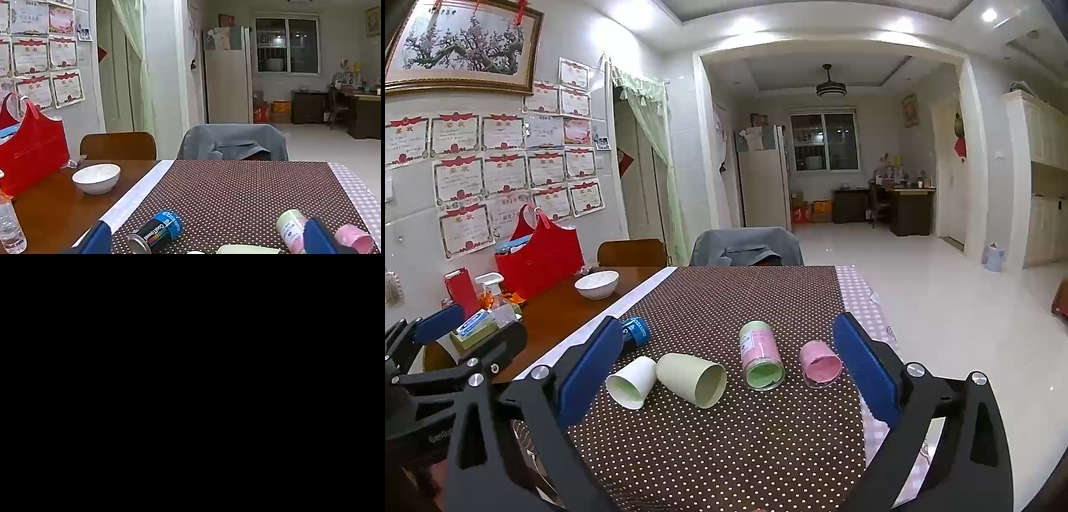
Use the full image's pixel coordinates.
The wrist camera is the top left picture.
**How far does the camera sit from the blue-black can seen at (156,233)?**
Approximately 486 mm.

**Between the pink cup seen at (355,240) and the brown dotted cloth seen at (246,198), what's closest to the camera?**
The pink cup.

**need distance the green-pink tube seen at (294,238) to the pink cup seen at (355,240)**
Approximately 119 mm.

**What's the minimum gripper opening that fits around the blue-black can seen at (156,233)?**
Approximately 59 mm.

